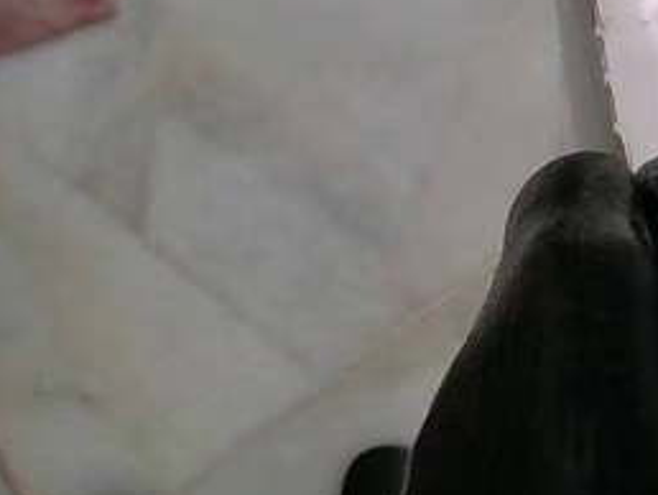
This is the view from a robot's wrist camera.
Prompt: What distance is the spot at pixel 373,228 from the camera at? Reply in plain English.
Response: I'd estimate 76.3 cm.

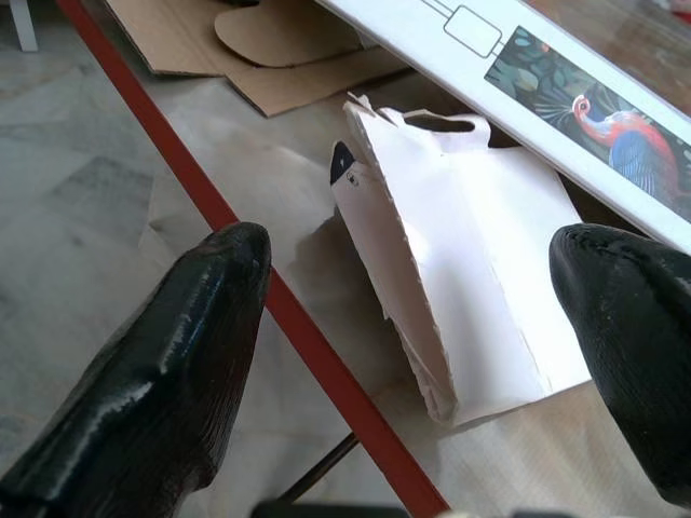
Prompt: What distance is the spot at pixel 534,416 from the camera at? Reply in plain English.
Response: I'd estimate 12.6 cm.

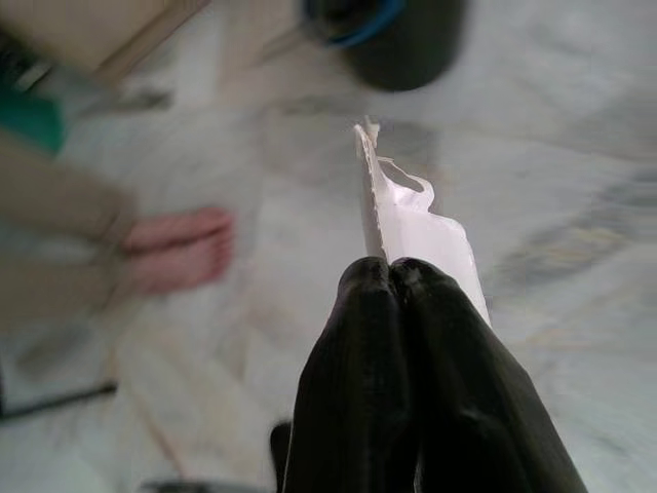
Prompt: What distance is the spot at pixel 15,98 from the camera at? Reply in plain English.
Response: I'd estimate 94.5 cm.

